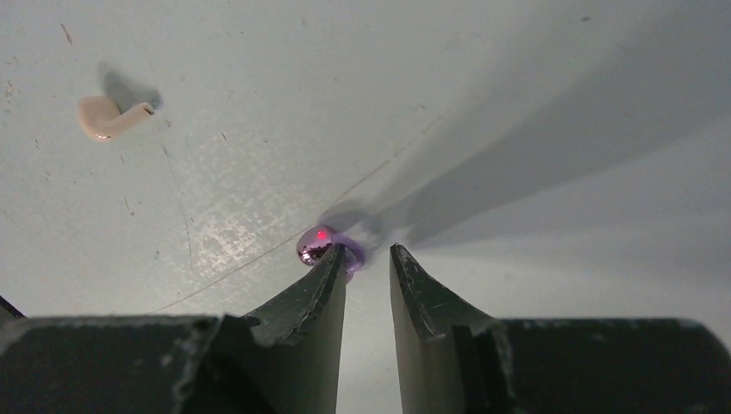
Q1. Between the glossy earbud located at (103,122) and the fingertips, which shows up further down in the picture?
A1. the fingertips

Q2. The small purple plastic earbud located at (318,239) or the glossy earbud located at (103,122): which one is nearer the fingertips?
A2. the small purple plastic earbud

